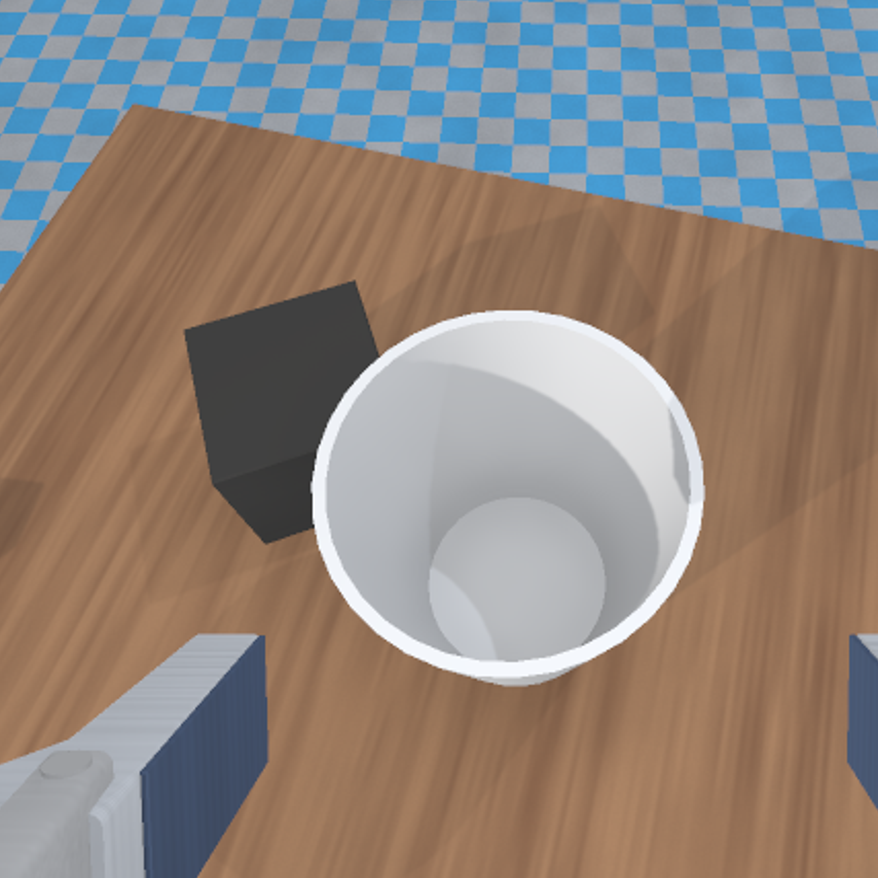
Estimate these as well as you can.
Query: Determine whether the cube is within 10 in of the end-effector fingertips. Reply YES or NO.
Result: YES.
Query: Checking alignment with the cup: does the arm go left or right? Use a full sentence.
Result: To grasp the cup, the jaws have to slide left.
Query: Find the offset of pixel column 140, row 218 from the fingertip point, expressed in the gripper frame. Use a full sentence.
Result: The displacement from the fingertips to pixel column 140, row 218 in the end-effector frame is 6.6 in to the left, 3.6 in up and 8.7 in forward.
Query: remaining gripper advance to the cup? Use a full sentence.
Result: In the pointing direction, the distance still to close between the jaws and the cup is 5.9 in.
